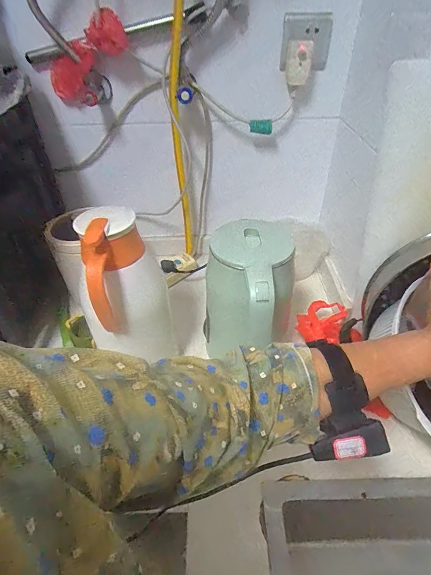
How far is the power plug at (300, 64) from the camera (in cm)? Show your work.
Endpoints: (301, 40), (296, 87)
Physical size ≈ 8.6 cm
Size in pixels = √((301 - 296)² + (87 - 40)²) = 47 px
Focal length ≈ 340 px
Depth = focal length × physical size / size in pixels = 340 × 8.6 / 47 = 62.2 cm
